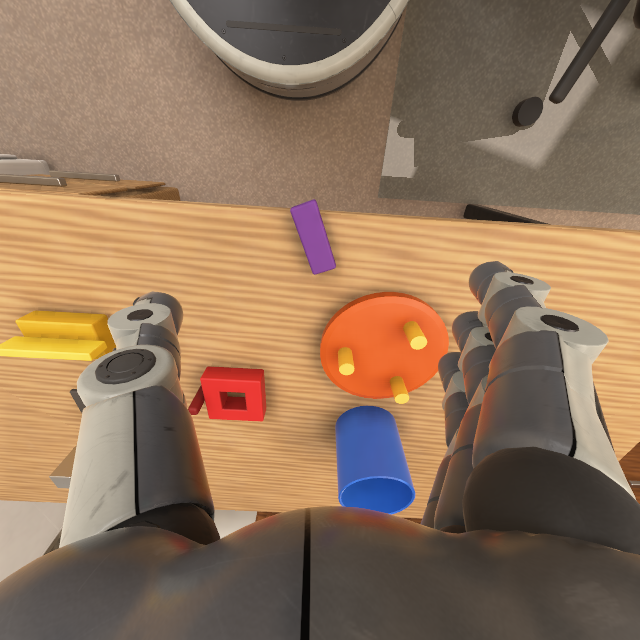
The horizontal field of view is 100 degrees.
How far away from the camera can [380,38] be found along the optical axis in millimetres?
583

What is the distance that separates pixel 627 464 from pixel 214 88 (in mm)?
1758

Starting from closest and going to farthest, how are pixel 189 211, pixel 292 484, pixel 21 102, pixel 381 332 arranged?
pixel 189 211, pixel 381 332, pixel 292 484, pixel 21 102

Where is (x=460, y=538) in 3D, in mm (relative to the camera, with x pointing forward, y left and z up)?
(35, -18, -29)

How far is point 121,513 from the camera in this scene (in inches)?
2.18

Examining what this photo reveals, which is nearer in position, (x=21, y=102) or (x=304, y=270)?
(x=304, y=270)

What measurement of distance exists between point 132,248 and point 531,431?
40.1 centimetres

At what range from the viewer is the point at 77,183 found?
707mm

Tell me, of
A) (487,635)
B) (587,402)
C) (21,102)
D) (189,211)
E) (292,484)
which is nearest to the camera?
(487,635)

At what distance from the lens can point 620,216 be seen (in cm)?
99.1

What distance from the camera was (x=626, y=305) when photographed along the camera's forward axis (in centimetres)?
35.7

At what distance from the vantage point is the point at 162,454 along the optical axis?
0.07 meters

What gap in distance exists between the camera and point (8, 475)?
0.59 meters

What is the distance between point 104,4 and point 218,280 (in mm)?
1011

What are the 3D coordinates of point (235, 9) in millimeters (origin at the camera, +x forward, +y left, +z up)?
(554, 175, 642)

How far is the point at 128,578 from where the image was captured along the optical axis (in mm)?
33

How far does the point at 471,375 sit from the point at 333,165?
3.205ft

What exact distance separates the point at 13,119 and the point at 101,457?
1410 mm

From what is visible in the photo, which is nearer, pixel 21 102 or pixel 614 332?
pixel 614 332

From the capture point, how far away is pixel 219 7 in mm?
553

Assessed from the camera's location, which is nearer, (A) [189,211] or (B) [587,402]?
(B) [587,402]

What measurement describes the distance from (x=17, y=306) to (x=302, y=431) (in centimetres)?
46.5

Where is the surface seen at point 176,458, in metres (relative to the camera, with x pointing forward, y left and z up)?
(0.070, 0.037, -0.036)
